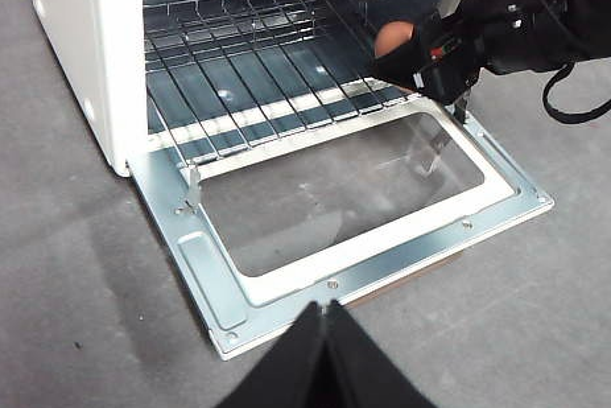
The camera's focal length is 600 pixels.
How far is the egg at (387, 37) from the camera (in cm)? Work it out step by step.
Physical size ≈ 3.3 cm
Edges: (375, 46), (409, 24)
Size in pixels = √((409 - 375)² + (46 - 24)²) = 40 px
Depth = focal length · physical size / size in pixels = 600 · 3.3 / 40 = 49.5 cm
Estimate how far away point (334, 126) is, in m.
0.51
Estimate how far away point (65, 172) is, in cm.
45.6
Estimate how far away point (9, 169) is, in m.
0.45
